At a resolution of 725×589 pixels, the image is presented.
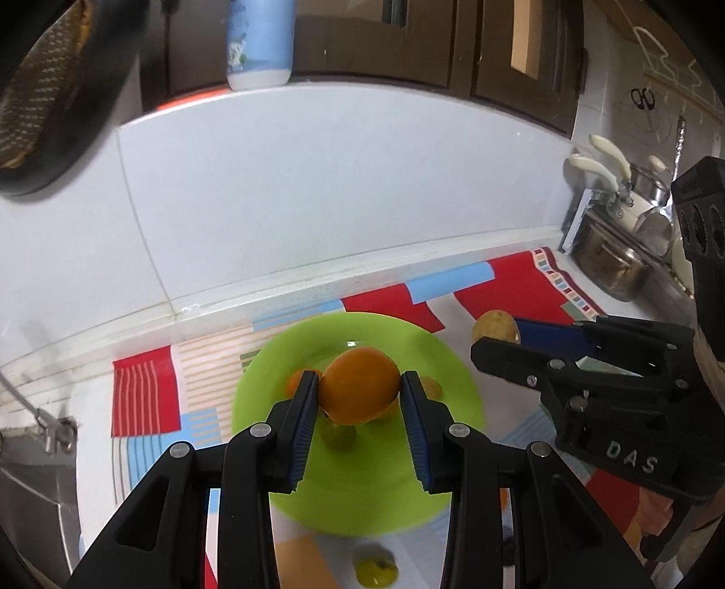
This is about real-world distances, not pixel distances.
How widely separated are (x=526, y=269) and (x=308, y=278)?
0.361m

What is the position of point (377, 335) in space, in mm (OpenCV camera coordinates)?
(18, 28, 286)

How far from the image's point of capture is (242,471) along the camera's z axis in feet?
0.190

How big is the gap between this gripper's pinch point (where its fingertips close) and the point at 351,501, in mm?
115

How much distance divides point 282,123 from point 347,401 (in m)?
0.213

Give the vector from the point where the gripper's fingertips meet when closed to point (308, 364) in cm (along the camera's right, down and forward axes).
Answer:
(-4.9, 2.0, 13.3)

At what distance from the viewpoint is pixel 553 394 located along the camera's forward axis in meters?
0.082

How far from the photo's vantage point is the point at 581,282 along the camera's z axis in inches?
16.50

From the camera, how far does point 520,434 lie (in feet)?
0.713

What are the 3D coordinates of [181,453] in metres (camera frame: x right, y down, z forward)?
(-0.052, 0.043, 0.061)

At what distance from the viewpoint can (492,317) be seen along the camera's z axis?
132mm

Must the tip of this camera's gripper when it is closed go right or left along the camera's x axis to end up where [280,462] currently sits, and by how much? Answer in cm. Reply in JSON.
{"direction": "left", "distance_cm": 2.2}

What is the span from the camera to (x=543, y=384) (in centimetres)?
9.0

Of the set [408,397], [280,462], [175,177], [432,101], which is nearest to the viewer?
[280,462]

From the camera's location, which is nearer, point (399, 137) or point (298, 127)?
point (298, 127)

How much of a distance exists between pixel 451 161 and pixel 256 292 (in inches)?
10.37

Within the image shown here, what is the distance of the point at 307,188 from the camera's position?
23.7cm

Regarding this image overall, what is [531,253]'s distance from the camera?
431 mm

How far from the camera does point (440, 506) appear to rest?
0.523 ft

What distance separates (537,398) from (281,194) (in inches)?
13.11

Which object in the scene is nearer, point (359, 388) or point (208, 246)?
point (359, 388)

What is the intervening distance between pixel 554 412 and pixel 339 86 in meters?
0.264

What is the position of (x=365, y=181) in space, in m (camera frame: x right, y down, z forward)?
(0.006, -0.125, 0.256)

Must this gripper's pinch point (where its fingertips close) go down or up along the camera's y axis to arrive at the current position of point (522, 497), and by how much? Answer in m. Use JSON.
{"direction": "down", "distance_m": 0.018}

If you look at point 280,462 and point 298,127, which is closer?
point 280,462

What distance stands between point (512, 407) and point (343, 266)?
9.49 inches

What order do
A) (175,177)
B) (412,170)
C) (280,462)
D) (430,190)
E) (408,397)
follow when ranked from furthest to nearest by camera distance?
1. (430,190)
2. (412,170)
3. (175,177)
4. (408,397)
5. (280,462)
